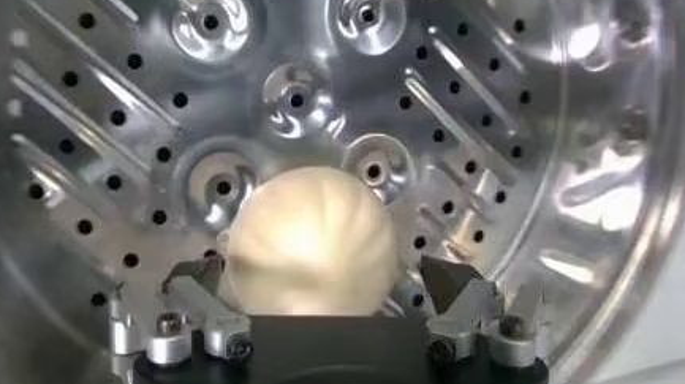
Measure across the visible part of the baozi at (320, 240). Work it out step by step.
True size ~ 8.1 cm
Edge pixels: (223, 240), (396, 240)
Size in pixels = 396 - 223 = 173 px
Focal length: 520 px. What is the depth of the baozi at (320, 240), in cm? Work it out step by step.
Depth = focal length * true size / size in pixels = 520 * 8.1 / 173 = 24.3 cm
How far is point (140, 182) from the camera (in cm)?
22.5
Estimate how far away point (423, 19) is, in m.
0.246
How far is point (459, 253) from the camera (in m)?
0.264
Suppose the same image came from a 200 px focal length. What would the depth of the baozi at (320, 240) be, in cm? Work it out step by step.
Depth = focal length * true size / size in pixels = 200 * 8.1 / 173 = 9.4 cm
